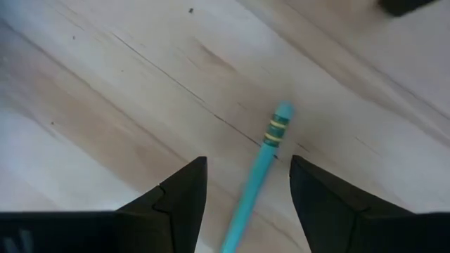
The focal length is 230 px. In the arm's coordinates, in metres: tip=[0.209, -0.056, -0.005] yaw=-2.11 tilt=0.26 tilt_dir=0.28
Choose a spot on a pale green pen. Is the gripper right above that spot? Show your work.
Pale green pen: pixel (264, 158)
Going straight down, the gripper lands at: (249, 165)
Error right in the picture: about 0.007 m
Error up in the picture: about 0.004 m
Picture right, in the arm's axes = (cos(yaw), sin(yaw)) = (cos(-2.11), sin(-2.11)) = (-0.513, -0.858)
Picture up, in the arm's axes = (-sin(yaw), cos(yaw)) = (0.858, -0.513)
Move = error right * picture right + error up * picture up = 0.007 * (-0.513, -0.858) + 0.004 * (0.858, -0.513) = (0.000, -0.008) m
New position = tip + move = (0.209, -0.056) + (0.000, -0.008) = (0.209, -0.064) m
Distance to move = sqrt(0.000^2 + (-0.008)^2) = 0.008 m
Lined up (within 0.02 m)? 0.008 < 0.02, so yes
